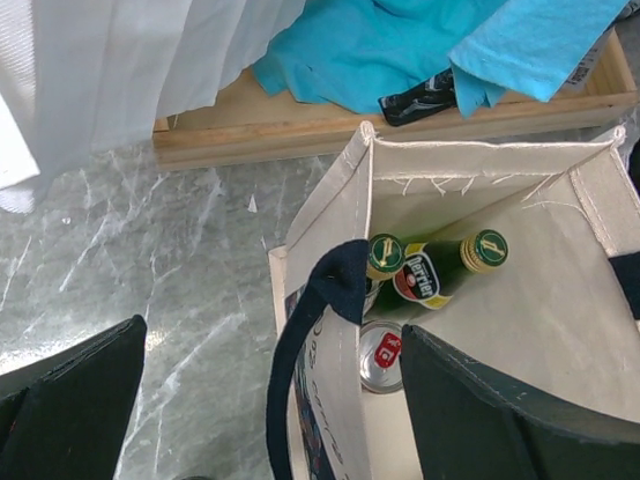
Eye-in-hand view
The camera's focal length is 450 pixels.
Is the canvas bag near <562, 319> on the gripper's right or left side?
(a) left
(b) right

b

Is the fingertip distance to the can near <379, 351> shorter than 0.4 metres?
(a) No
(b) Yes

b

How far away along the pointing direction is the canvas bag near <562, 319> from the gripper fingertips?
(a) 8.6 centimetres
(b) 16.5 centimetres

a

